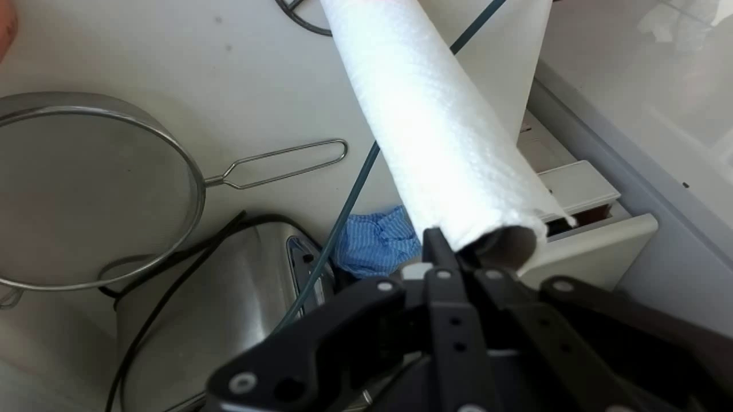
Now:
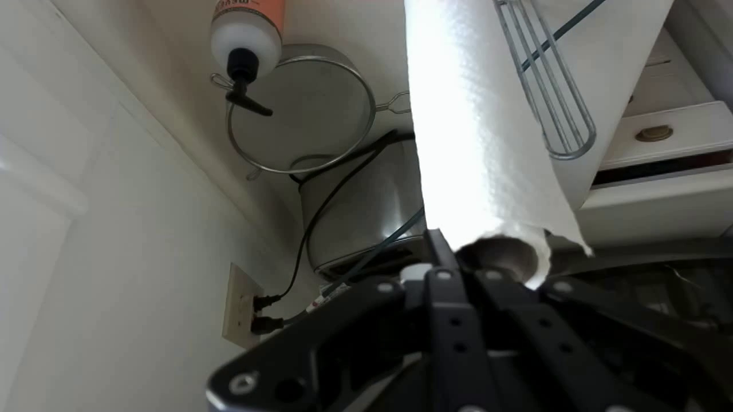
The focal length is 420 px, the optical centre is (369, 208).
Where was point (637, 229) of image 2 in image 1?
hidden
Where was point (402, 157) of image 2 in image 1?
[258, 245]
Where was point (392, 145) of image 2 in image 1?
[240, 233]
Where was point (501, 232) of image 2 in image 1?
moved
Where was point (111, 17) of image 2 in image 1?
out of view
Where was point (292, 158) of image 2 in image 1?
[100, 264]
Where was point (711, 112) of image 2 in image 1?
[580, 171]
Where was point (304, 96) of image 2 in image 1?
[95, 174]
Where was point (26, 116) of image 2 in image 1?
out of view
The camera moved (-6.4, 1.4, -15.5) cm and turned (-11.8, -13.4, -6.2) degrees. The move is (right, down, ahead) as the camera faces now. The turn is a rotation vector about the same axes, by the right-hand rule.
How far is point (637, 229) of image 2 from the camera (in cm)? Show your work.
In image 1: hidden, so can't triangulate
Estimated depth ≈ 104.6 cm
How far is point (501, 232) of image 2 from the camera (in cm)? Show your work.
In image 1: it moved, so can't triangulate
Estimated depth ≈ 14.7 cm
